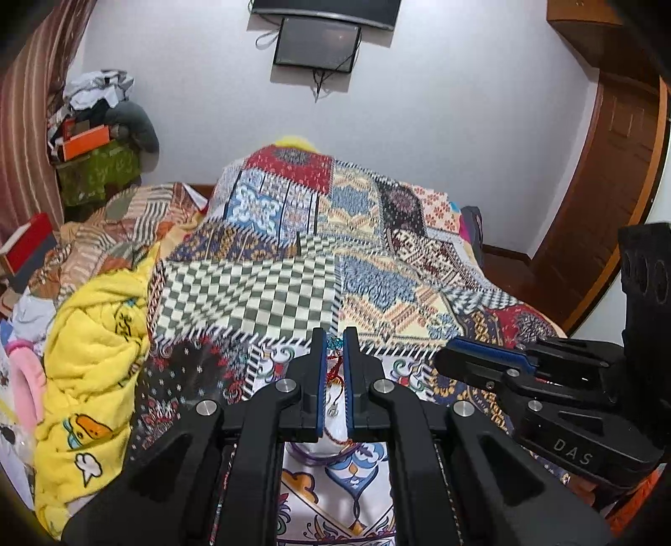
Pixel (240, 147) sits 129.3 cm from the camera.
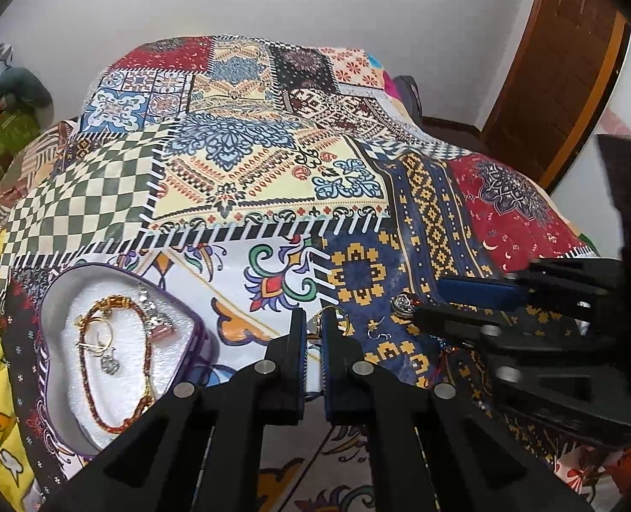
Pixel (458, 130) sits 174.2 cm from the camera.
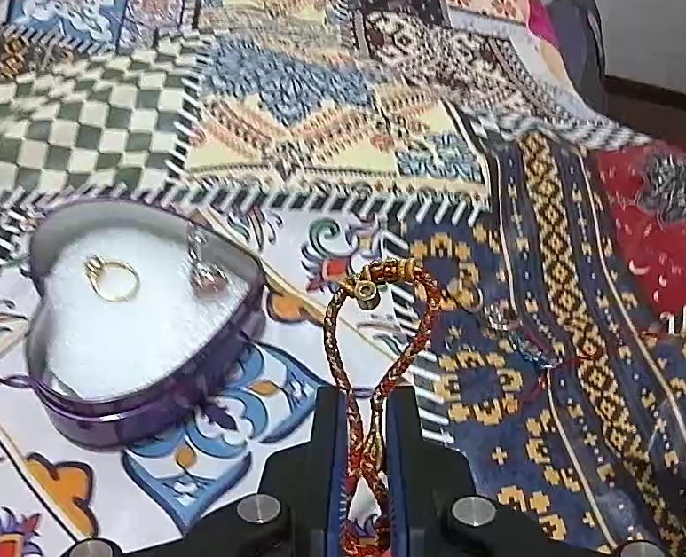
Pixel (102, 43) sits 47.2 cm from the camera.
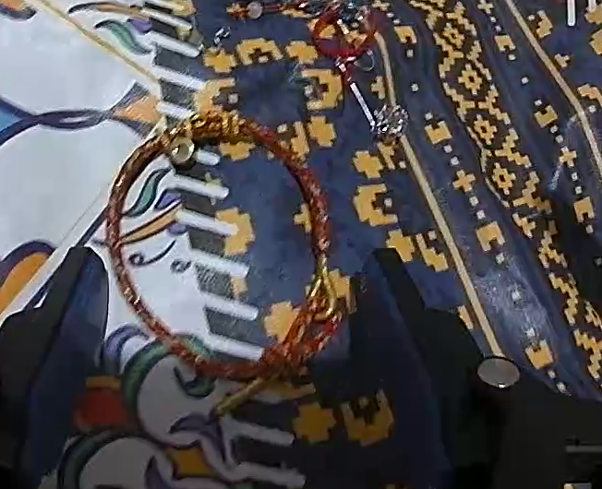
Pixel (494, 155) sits 17.7 cm from the camera.
